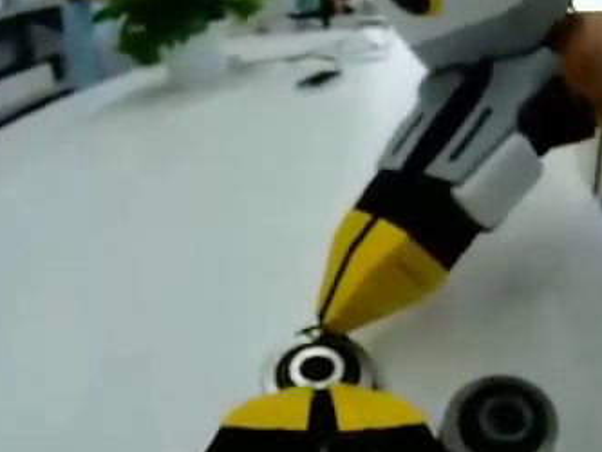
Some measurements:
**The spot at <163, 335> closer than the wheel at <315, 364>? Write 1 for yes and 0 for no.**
0

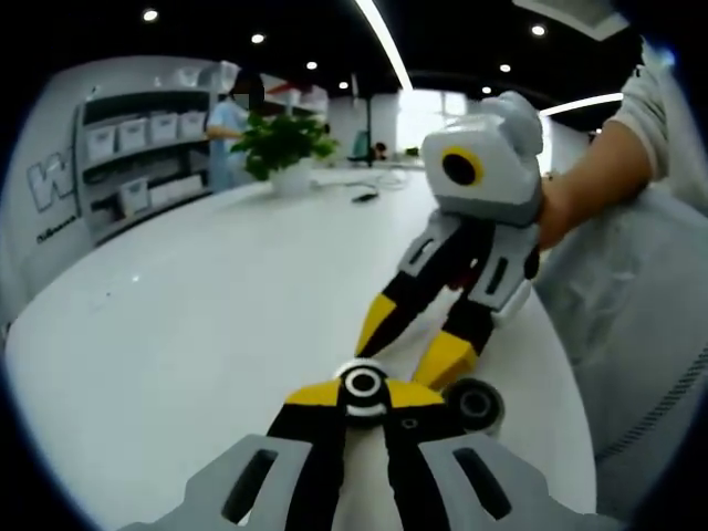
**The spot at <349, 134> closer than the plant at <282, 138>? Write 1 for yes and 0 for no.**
0

